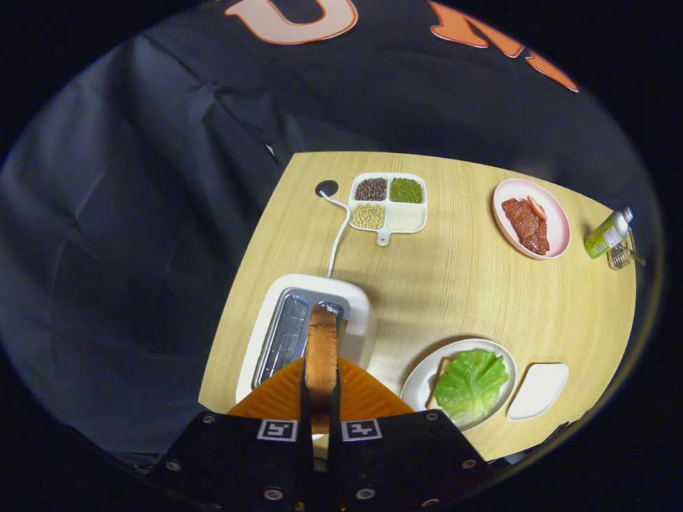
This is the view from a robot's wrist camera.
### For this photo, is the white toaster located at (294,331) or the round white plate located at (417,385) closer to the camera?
The white toaster

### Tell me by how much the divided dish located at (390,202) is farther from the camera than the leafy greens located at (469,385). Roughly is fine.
Approx. 7 inches

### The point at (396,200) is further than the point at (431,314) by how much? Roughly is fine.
Approx. 4 inches

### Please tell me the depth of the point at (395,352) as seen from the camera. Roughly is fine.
Approx. 14 inches

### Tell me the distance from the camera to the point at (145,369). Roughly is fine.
Approx. 18 inches

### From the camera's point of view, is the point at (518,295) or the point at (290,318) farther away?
The point at (518,295)

